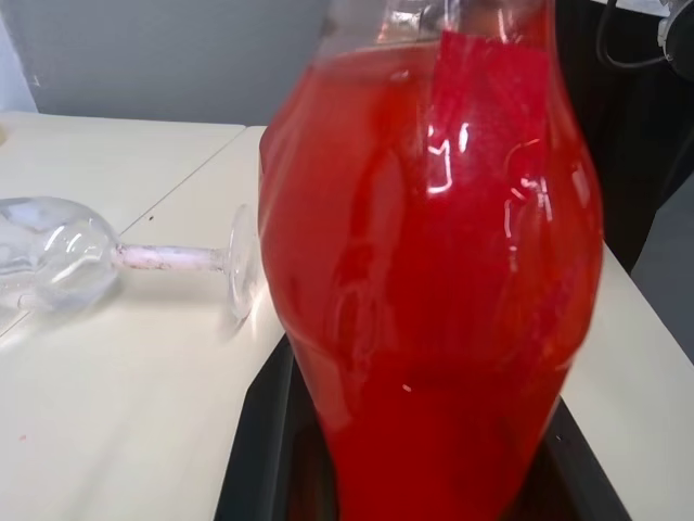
Report the depth value at the spot at pixel 162,405. Use centimetres. Just the number.
20.9
Guess how far the spot at pixel 27,503 is from the lens. Use centimetres. Just the number.
16.9
Estimate how far the spot at pixel 125,398 lies from the spot at pixel 27,462 in the physical scene. Use centimetres. Just the number.
4.4
I'd like the distance from the camera to the spot at pixel 120,504. Use centimetres. Just the number.
17.0
how far apart the spot at pixel 120,504 and the spot at pixel 27,503
Use centimetres. Just the number.
3.8
Which of the two, the spot at pixel 27,462 or the spot at pixel 125,398, is further from the camera?
spot at pixel 125,398
Find the depth of the spot at pixel 176,443. Use centimetres. Just the number.
19.2
depth from camera for the spot at pixel 33,450
Use centimetres. Just the number.
18.7
